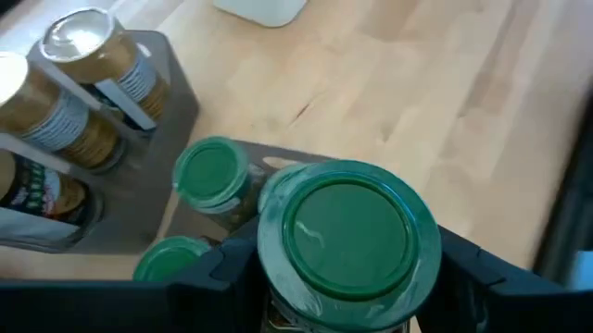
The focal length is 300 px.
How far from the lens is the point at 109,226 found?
22.4 cm

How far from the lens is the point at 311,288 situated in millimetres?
66

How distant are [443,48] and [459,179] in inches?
5.97

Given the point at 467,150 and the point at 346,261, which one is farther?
the point at 467,150

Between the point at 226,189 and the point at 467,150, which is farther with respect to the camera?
the point at 467,150

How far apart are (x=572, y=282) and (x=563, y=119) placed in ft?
0.487

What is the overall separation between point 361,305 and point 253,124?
26.8cm

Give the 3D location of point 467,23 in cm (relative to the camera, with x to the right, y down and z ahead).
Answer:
(18.7, -16.3, 33.1)

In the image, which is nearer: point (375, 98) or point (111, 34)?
point (111, 34)

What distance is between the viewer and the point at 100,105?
28.1 centimetres

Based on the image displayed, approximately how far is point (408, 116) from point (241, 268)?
0.891 feet

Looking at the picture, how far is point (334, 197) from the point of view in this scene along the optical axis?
77 millimetres

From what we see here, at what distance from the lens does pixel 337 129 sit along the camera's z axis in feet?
0.982

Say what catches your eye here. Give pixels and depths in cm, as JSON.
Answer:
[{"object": "lid", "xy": [271, 276], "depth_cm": 6.7}, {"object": "green-lidded jar", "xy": [347, 230], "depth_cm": 7.2}]

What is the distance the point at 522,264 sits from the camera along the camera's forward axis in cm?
23.5

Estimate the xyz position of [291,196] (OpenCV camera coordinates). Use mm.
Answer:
(-2, 7, 77)

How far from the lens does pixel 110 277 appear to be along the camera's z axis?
26.9 cm

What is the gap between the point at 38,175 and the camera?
22.2cm
